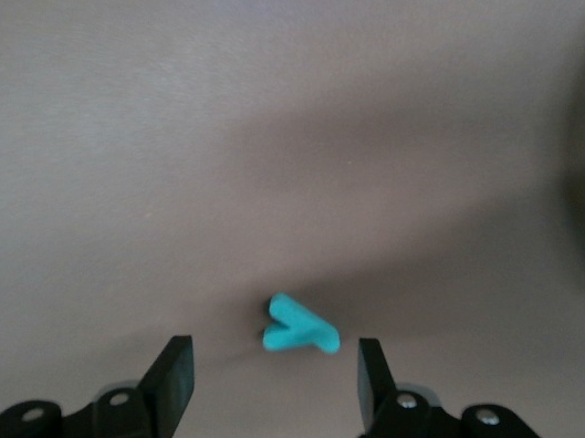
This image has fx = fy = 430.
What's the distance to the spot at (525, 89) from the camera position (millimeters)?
I'd say 159 millimeters.
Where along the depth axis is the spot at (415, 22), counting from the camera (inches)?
Around 6.1 inches.
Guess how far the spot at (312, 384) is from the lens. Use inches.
Around 7.8 inches.
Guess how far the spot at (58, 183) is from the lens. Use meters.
I'd estimate 0.181 meters.
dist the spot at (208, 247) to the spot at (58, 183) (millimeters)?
I get 68 millimeters.
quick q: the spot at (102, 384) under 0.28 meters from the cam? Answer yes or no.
yes
